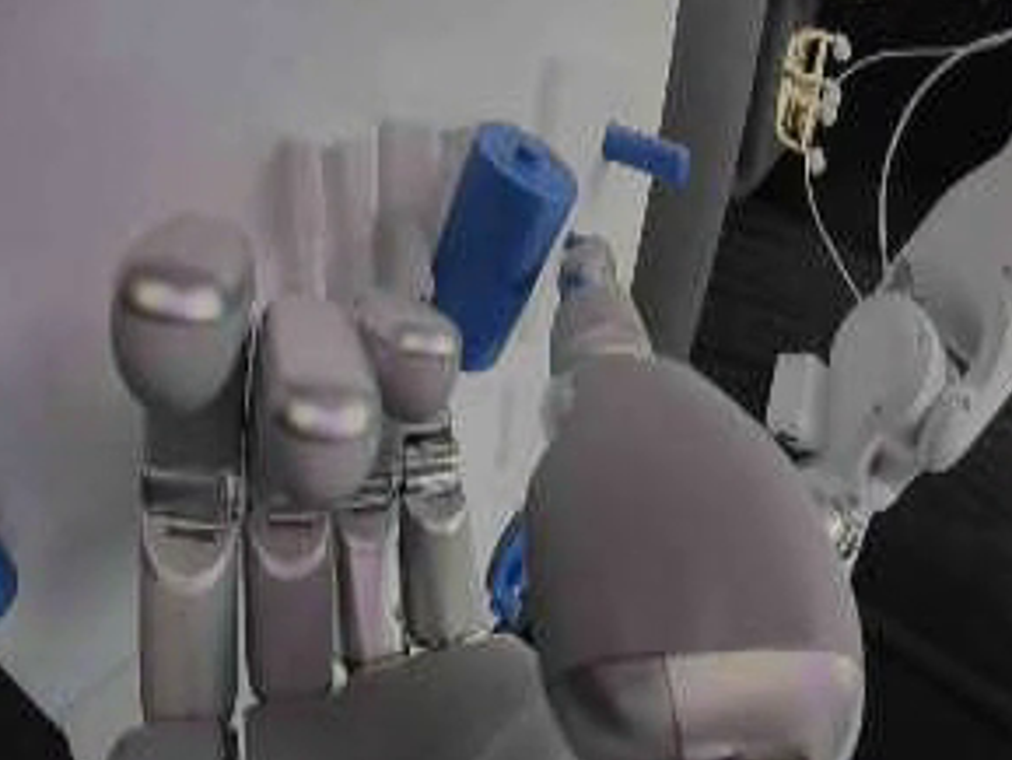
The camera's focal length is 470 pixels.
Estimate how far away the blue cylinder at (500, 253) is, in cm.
13.4
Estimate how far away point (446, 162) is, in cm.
14.5
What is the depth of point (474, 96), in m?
0.145
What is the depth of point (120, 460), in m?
0.094
